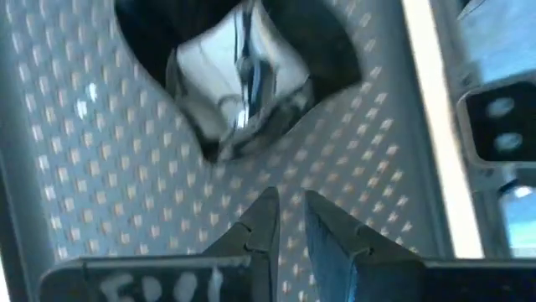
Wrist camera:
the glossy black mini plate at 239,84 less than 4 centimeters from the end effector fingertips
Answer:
no
